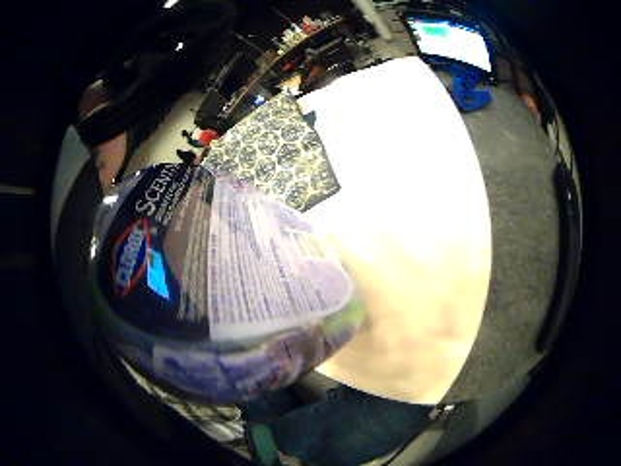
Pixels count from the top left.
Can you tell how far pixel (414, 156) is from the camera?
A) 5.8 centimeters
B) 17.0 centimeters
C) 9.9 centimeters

C

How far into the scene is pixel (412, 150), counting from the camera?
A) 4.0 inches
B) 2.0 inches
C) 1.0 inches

A

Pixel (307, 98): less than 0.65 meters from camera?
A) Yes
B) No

A

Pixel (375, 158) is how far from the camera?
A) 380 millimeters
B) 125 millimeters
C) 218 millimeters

B

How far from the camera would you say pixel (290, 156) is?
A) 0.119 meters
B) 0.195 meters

B

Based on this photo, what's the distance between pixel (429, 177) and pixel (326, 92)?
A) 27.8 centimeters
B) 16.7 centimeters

A

